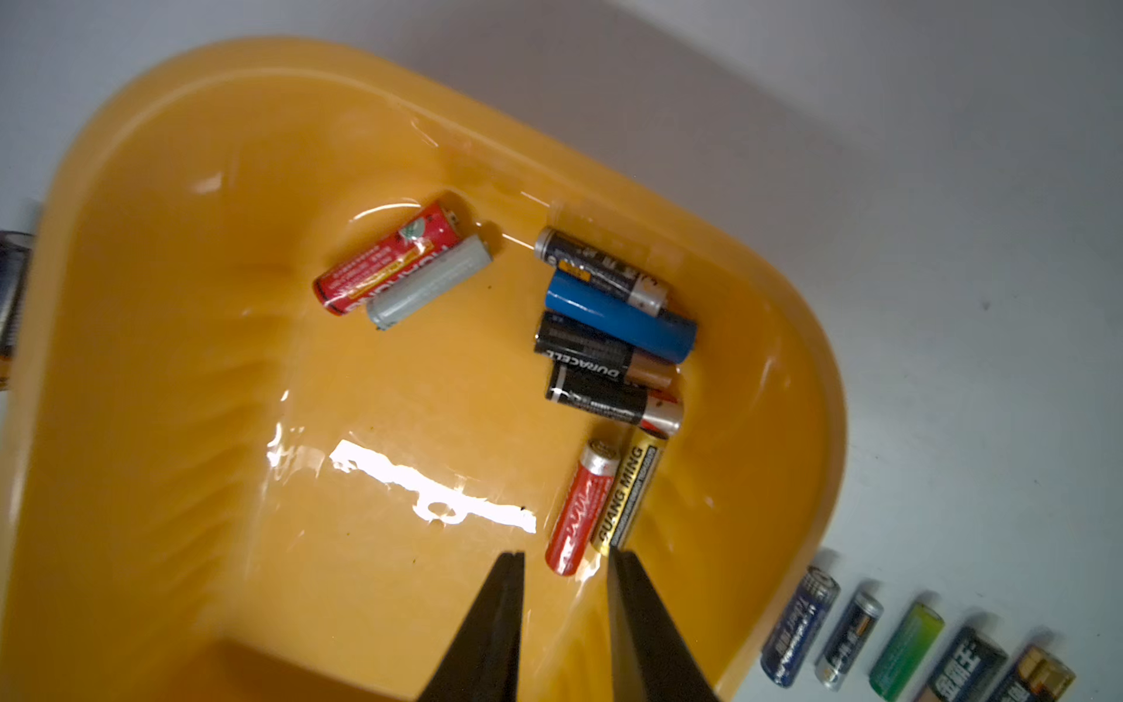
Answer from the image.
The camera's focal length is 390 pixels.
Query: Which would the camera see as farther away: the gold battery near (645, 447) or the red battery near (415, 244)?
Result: the gold battery
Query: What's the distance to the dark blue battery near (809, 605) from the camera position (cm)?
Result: 16.1 cm
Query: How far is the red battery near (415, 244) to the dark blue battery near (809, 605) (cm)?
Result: 19.9 cm
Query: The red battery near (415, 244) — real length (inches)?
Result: 1.9 in
